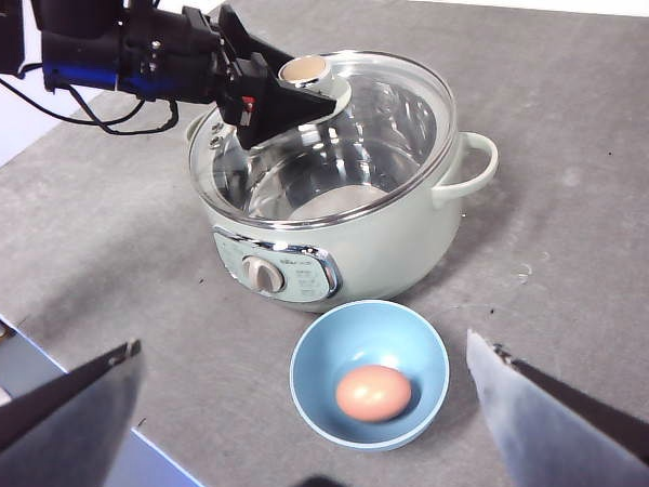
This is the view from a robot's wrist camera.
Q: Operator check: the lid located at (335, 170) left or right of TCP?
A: right
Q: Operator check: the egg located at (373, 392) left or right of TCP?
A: right
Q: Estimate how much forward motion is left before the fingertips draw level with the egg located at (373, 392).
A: 19.6cm
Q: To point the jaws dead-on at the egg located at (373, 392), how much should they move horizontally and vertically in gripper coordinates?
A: right 4.8cm, then down 15.9cm
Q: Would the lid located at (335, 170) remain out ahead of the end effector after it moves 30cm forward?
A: yes
